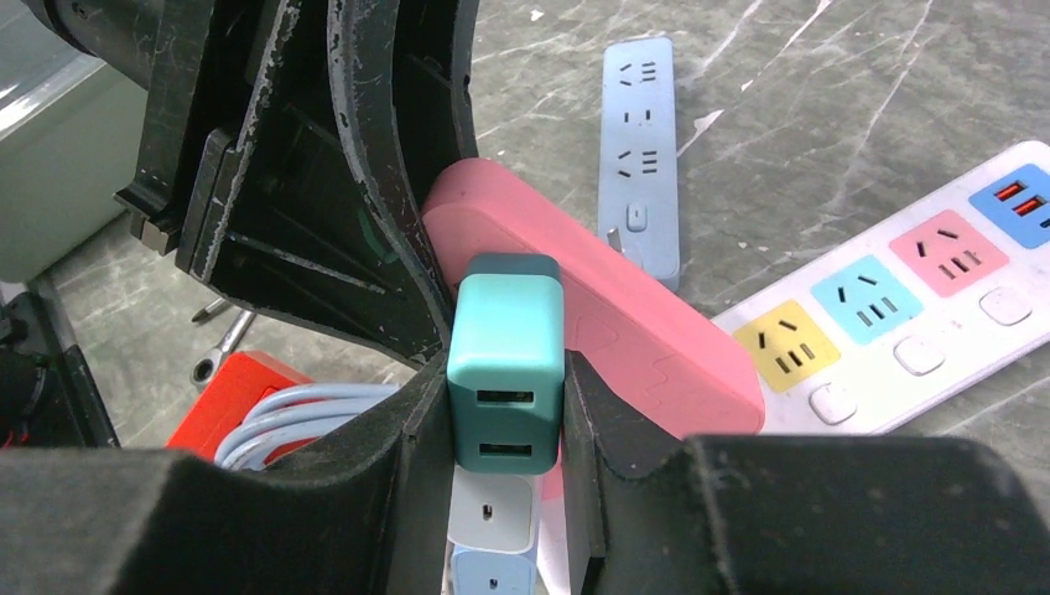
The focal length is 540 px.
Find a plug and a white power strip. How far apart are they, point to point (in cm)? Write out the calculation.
Plug: at (508, 325), depth ≈ 12.2 cm
White power strip: at (913, 310), depth ≈ 23.3 cm
Gap in the image plane ≈ 17.2 cm
Depth gap = 23.3 − 12.2 = 11.1 cm
Distance = √(gap in the image plane² + depth gap²) = √(17.2² + 11.1²) = 20.5 cm
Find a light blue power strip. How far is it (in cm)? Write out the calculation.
Pixel: (639, 145)
Edge pixels: (600, 166), (676, 163)
Size in the image = √((676 − 600)² + (166 − 163)²) = 76 px
Physical size ≈ 4.3 cm
Distance from the camera = focal length × physical size ÷ size in the image = 540 × 4.3 ÷ 76 = 30.6 cm
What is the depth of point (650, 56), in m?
0.339
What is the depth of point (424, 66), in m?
0.153
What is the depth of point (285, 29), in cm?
10.0
